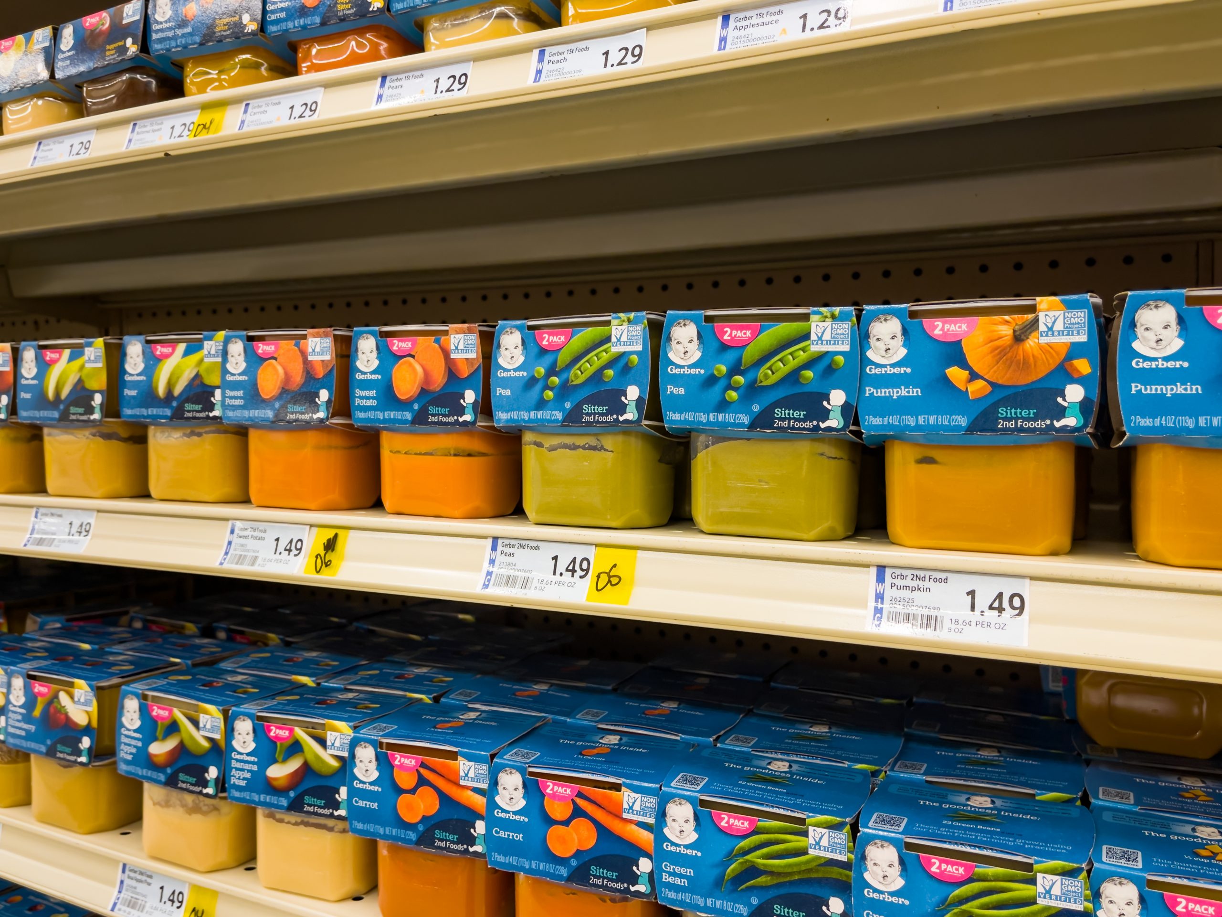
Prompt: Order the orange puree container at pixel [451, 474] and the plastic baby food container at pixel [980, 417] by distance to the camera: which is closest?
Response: the plastic baby food container

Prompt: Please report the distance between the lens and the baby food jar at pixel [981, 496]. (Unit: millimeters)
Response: 350 mm

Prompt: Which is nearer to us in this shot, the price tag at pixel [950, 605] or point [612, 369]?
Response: the price tag at pixel [950, 605]

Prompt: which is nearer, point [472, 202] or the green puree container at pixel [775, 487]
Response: the green puree container at pixel [775, 487]

